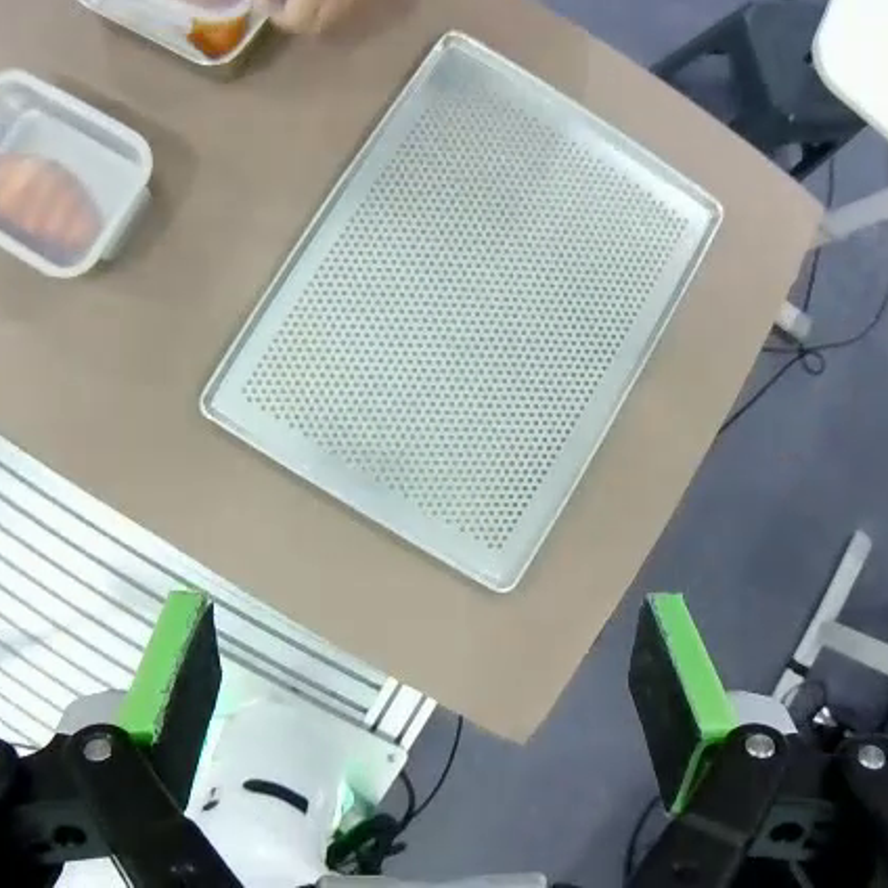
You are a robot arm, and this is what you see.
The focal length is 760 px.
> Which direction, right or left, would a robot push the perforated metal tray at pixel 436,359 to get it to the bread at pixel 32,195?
left
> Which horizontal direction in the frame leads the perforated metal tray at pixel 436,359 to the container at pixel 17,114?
left
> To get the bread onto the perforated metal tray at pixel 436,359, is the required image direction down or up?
down
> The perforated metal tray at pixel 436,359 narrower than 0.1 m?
no
